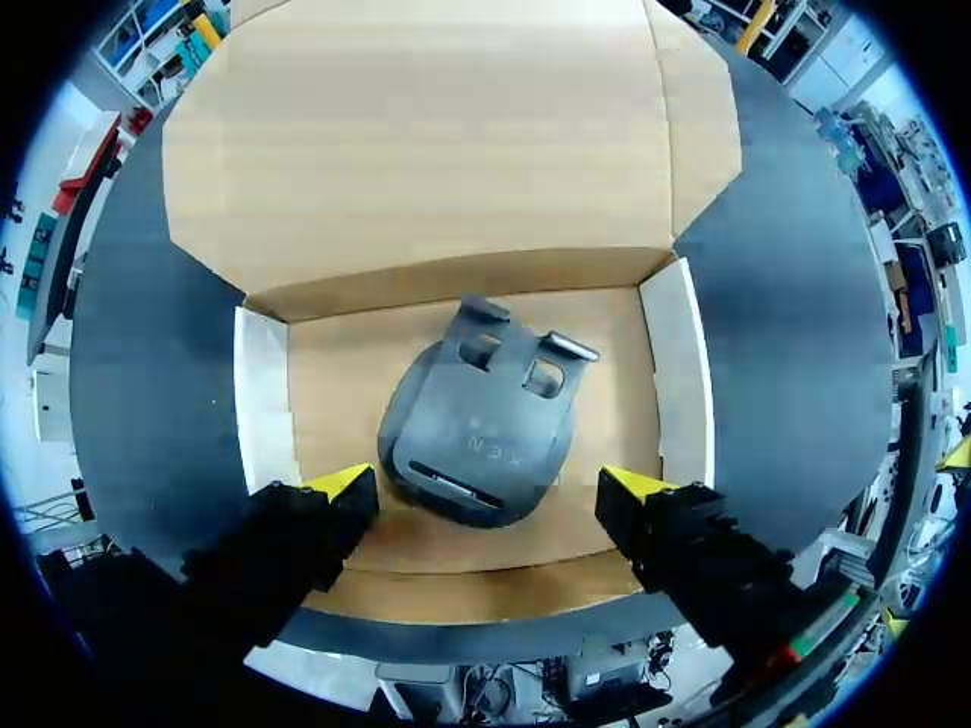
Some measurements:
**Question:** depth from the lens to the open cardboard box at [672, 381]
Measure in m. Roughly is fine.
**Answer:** Approximately 0.13 m.

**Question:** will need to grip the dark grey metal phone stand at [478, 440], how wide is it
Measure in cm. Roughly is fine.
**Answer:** Approximately 8 cm.

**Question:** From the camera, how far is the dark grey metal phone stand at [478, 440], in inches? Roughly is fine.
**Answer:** Approximately 5 in.

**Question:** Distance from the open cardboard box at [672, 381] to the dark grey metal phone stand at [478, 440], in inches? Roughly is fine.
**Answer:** Approximately 4 in.

